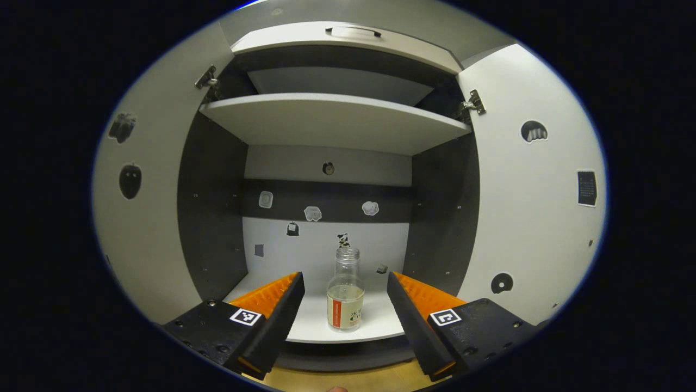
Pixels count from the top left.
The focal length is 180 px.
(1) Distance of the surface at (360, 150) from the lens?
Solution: I'd estimate 463 mm.
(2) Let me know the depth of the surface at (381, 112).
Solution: 238 mm or so.
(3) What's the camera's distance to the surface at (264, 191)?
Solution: It's 432 mm away.
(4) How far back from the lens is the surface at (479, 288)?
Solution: 177 mm.
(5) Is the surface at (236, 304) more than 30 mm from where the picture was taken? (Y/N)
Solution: Y.
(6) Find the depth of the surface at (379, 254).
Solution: I'd say 475 mm.
